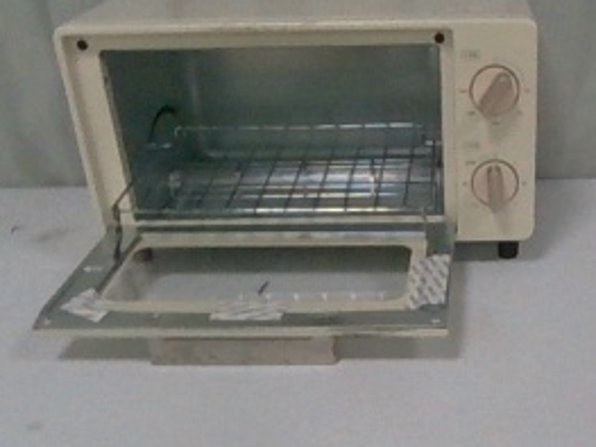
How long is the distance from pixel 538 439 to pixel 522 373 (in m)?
0.07

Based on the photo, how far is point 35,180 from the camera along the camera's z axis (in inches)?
36.20

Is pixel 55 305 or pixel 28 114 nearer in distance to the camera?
pixel 55 305

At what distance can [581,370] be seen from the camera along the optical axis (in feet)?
1.90

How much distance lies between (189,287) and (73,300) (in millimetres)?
98

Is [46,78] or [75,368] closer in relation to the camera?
[75,368]

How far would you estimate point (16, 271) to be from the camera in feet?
2.67

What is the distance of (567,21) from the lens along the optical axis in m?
0.75

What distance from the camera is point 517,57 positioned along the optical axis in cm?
68.3

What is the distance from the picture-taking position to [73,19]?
0.77 metres

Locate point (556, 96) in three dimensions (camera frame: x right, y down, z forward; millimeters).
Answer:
(222, -110, 771)

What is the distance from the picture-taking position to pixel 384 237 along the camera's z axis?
0.72 m

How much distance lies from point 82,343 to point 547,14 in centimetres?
45.1

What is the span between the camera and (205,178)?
2.765 ft

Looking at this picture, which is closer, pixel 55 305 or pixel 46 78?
pixel 55 305

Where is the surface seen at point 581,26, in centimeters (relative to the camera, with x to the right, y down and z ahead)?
(23.5, -16.4, 74.4)

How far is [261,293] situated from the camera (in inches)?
27.39

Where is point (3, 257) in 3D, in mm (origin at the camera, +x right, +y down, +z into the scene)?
(-254, 33, 847)

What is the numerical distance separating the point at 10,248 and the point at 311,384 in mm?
384

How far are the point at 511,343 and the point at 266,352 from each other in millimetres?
170

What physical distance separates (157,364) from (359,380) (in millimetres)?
140
